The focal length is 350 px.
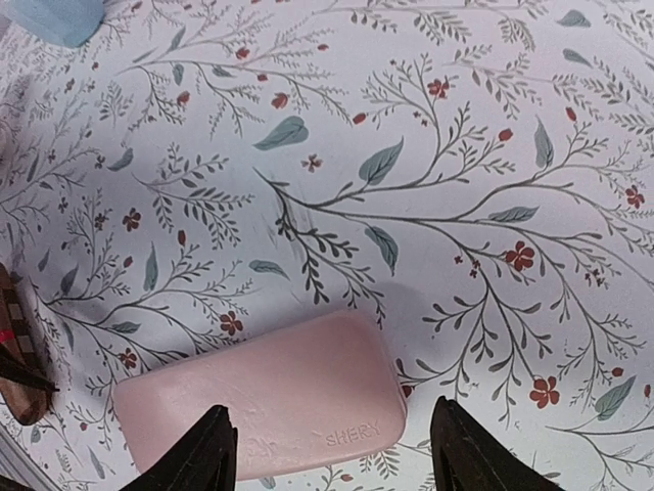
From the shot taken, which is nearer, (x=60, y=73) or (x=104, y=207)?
(x=104, y=207)

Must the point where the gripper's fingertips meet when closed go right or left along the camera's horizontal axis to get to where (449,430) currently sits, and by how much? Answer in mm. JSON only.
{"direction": "right", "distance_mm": 32}

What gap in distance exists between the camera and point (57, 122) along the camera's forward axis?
257mm

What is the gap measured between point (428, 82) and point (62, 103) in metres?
0.337

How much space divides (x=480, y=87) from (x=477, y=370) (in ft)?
0.523

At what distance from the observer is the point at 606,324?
0.484ft

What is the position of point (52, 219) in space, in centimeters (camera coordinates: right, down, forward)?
(-24.1, -2.1, 23.8)

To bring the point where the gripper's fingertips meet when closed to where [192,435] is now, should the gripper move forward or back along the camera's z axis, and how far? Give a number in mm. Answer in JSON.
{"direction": "back", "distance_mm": 20}

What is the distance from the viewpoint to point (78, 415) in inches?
8.19

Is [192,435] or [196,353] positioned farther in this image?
[196,353]

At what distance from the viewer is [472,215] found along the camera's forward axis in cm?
17.2

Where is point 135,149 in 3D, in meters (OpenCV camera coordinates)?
(-0.143, -0.069, 0.224)

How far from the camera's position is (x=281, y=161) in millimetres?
198

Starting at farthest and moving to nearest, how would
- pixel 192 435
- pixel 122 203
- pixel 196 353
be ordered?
pixel 122 203 → pixel 196 353 → pixel 192 435

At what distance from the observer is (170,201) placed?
0.210 m

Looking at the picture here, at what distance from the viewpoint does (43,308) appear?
22.9 centimetres

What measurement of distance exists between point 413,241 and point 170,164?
16.4 centimetres

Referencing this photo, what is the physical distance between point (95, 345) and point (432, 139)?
0.267m

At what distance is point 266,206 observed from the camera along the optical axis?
0.642 feet

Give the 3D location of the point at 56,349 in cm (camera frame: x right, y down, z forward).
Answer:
(-22.7, 8.8, 22.0)

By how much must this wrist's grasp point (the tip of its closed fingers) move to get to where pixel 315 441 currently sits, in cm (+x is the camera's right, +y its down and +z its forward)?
(-0.8, 3.8, 4.8)

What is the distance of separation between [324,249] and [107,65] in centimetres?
27.1

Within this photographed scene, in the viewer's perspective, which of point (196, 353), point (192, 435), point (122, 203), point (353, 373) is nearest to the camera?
point (192, 435)

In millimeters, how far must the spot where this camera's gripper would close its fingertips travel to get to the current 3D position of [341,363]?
51

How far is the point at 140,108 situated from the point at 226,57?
0.079 meters

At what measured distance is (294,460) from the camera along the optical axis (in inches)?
5.60
